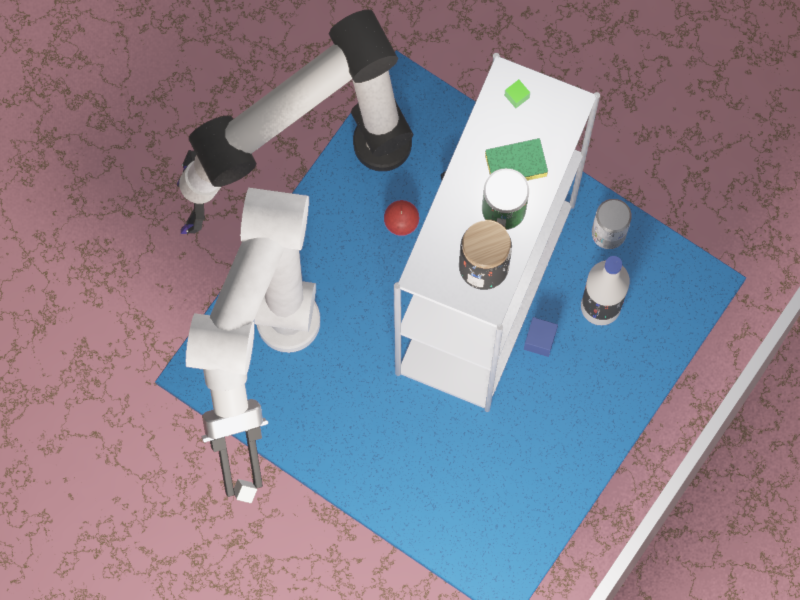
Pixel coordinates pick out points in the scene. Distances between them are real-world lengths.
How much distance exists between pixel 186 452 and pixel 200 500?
0.107 metres

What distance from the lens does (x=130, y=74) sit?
5608 mm

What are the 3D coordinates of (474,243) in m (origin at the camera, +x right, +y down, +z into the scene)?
(0.118, -0.089, 4.049)

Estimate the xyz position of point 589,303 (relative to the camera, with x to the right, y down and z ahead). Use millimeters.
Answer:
(350, 6, 4728)

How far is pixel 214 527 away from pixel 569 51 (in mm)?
1299

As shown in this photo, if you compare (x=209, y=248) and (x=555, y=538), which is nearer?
(x=555, y=538)

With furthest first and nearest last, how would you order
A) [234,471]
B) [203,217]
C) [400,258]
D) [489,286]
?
1. [234,471]
2. [400,258]
3. [203,217]
4. [489,286]

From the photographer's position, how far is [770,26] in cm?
563.3

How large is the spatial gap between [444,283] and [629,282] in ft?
1.934

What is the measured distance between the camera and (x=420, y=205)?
4889 millimetres

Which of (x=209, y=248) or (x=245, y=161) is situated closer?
(x=245, y=161)

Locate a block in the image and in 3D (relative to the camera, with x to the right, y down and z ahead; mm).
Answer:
(517, 93), at (194, -341, 4229)

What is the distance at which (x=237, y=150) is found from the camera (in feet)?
14.398

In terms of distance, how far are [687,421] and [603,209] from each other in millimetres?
814

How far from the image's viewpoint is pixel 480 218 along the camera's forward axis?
4207 mm

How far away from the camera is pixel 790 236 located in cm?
551.5

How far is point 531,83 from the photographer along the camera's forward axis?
13.993ft

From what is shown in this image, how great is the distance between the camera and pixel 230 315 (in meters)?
4.230
